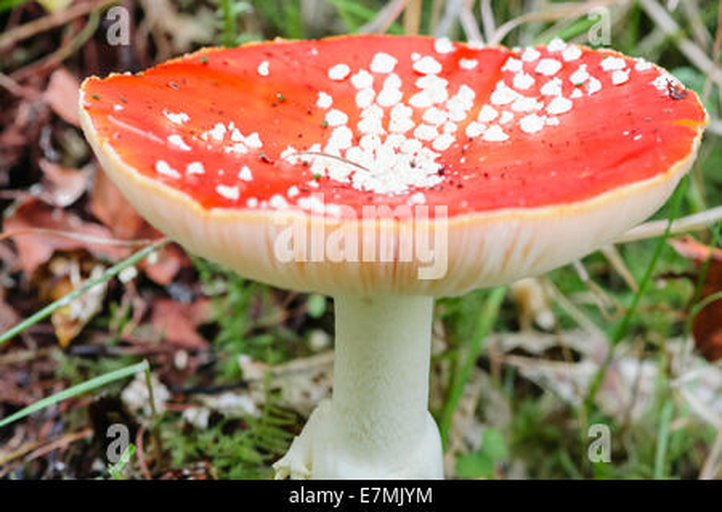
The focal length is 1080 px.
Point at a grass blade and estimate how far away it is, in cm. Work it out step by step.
Pixel: (636, 297)
Endpoints: (588, 416), (687, 175)
Apparent span = √((687 − 588)² + (416 − 175)²) = 261 px
Actual span ≈ 6.1 cm
Distance from the camera = focal length × actual span / apparent span = 1080 × 6.1 / 261 = 25.2 cm
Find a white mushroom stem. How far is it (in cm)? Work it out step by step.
Pixel: (374, 397)
Endpoints: (352, 477), (401, 297)
Apparent span = √((401 − 352)² + (477 − 297)²) = 187 px
Actual span ≈ 3.9 cm
Distance from the camera = focal length × actual span / apparent span = 1080 × 3.9 / 187 = 22.5 cm
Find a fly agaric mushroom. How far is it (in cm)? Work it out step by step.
Pixel: (389, 156)
Endpoints: (133, 204), (687, 166)
Apparent span = √((687 − 133)² + (204 − 166)²) = 555 px
Actual span ≈ 11.2 cm
Distance from the camera = focal length × actual span / apparent span = 1080 × 11.2 / 555 = 21.8 cm
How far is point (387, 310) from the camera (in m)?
0.218
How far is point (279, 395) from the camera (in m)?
0.282
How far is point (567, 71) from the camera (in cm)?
23.6
